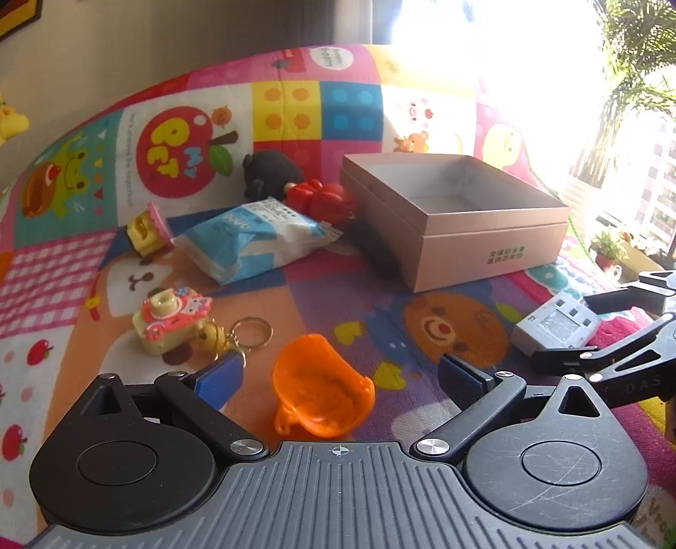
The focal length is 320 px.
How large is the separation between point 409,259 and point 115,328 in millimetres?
246

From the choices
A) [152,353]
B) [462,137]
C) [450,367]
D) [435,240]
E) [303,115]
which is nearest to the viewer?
[450,367]

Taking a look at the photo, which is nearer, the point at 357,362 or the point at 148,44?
the point at 357,362

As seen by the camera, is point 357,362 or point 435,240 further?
point 435,240

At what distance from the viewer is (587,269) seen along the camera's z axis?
1.008 ft

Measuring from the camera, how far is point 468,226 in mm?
233

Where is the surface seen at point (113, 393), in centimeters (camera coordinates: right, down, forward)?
(-6.9, 3.5, 7.4)

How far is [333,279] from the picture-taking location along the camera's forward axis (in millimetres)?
267

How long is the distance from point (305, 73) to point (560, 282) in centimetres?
44.3

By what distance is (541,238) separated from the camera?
26.8cm

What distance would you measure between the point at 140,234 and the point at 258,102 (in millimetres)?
247

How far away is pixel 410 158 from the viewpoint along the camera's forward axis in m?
0.394

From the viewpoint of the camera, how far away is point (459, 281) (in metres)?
0.263

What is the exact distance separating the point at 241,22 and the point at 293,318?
125.6 centimetres

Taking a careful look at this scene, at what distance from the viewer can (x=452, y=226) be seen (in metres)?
0.228

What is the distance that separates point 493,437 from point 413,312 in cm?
17.8

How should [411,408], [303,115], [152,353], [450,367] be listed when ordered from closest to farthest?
[450,367] < [411,408] < [152,353] < [303,115]

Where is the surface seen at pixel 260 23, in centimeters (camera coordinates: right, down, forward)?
(-30.7, -99.8, 90.2)

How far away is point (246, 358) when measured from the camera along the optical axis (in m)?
0.194

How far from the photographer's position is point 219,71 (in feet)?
1.262

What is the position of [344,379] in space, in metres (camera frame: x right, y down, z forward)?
(0.003, 0.048, 0.149)

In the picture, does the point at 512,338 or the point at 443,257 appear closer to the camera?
the point at 512,338

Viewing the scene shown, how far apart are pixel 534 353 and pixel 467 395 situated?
112mm
